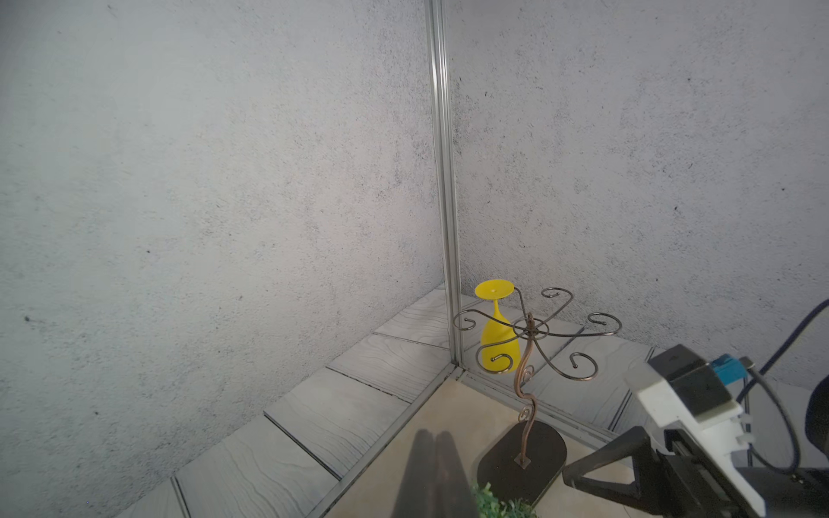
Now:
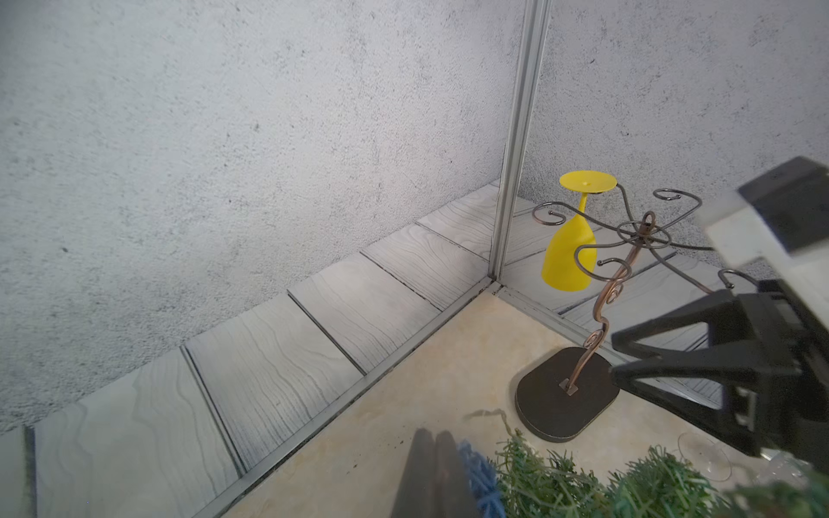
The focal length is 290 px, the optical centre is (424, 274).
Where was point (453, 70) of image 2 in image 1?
[387, 222]
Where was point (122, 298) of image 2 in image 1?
[130, 443]
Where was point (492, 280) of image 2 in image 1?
[455, 366]
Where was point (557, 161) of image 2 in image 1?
[483, 266]
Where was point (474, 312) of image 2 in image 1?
[438, 402]
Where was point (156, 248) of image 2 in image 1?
[161, 398]
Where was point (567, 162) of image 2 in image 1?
[490, 267]
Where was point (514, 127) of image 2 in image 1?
[446, 245]
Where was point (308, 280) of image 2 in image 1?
[281, 399]
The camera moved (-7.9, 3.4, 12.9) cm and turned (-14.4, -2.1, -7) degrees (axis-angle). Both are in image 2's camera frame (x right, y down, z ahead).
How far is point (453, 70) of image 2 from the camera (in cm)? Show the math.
In image 1: (387, 222)
Lens distortion: small, but non-square pixels can throw off triangulation
Depth by eye ≈ 44.8 cm
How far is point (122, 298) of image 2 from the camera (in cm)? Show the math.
In image 1: (130, 443)
Lens distortion: small, but non-square pixels can throw off triangulation
Depth by eye ≈ 28.2 cm
